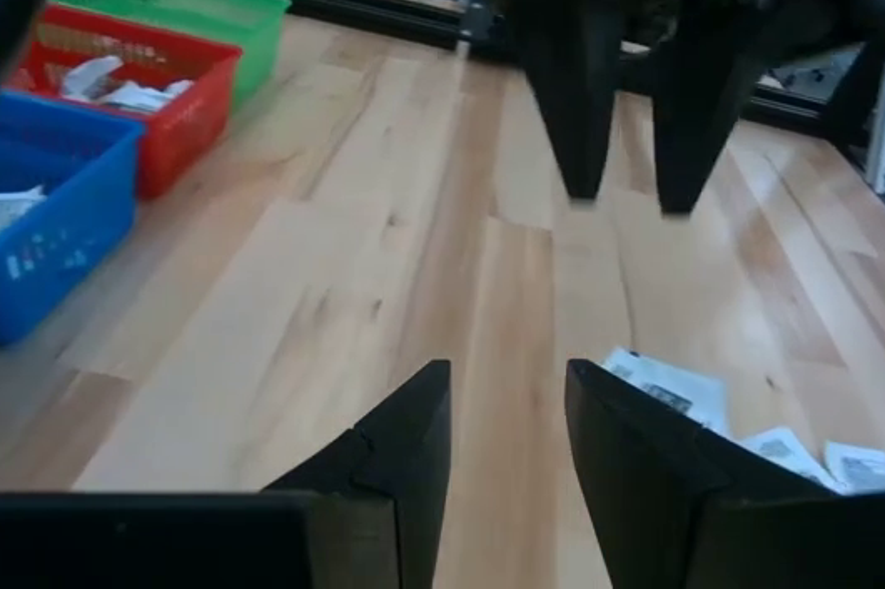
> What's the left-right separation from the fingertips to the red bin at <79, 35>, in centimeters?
left 25.9 cm
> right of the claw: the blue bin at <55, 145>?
no
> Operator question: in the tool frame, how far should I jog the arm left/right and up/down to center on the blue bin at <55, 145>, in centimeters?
left 21.3 cm; up 3.4 cm
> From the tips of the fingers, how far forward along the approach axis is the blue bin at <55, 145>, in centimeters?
17.8 cm
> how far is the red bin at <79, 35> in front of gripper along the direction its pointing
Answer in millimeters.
284 mm
